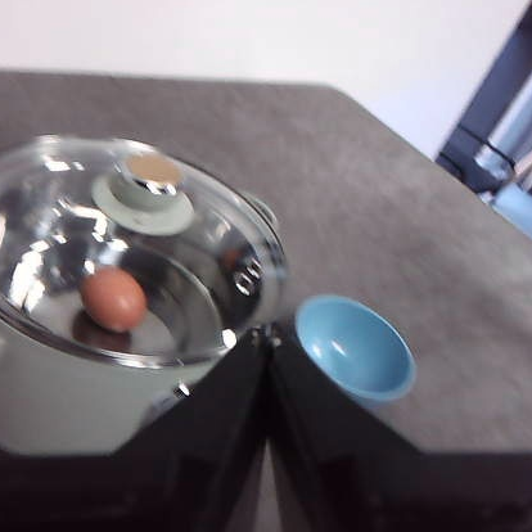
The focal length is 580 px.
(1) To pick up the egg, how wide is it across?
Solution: 4 cm
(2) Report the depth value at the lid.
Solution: 46 cm
